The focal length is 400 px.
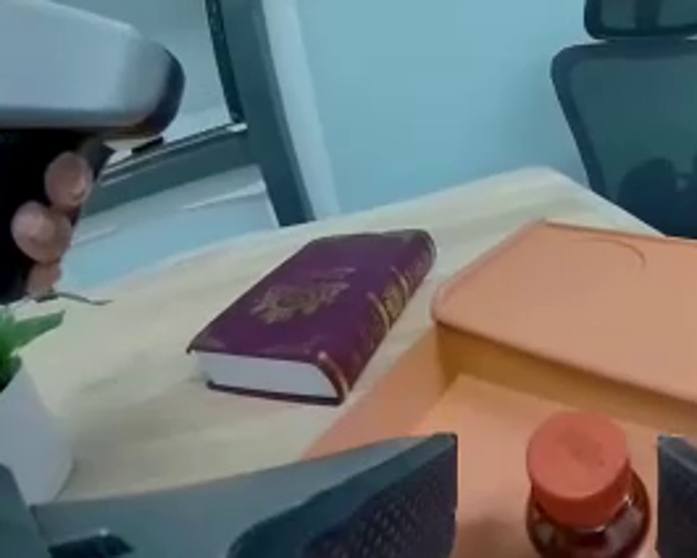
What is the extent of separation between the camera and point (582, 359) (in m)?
0.173

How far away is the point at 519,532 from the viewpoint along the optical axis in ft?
0.553

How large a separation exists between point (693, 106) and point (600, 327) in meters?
0.782

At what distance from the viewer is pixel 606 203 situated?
47.3 cm

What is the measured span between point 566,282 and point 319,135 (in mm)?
980

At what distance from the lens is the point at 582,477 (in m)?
0.086

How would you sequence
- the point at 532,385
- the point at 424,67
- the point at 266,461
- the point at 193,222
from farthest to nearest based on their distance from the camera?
1. the point at 193,222
2. the point at 424,67
3. the point at 266,461
4. the point at 532,385

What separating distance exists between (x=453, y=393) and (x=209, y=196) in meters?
1.059

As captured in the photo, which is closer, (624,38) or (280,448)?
(280,448)

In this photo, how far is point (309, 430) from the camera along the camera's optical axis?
1.012 feet

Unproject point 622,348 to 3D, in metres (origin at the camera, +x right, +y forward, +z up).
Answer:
(0.131, 0.165, -0.039)

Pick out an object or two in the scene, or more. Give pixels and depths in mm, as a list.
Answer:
- small bottle (593,509): 85 mm

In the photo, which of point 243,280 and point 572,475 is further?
point 243,280

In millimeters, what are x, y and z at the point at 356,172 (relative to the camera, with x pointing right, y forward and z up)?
(12, 1136, 293)

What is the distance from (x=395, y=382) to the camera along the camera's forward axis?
0.795 feet

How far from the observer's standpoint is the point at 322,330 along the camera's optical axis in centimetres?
33.3

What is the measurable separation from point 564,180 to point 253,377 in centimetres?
57.6

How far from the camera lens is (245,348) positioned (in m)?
0.347
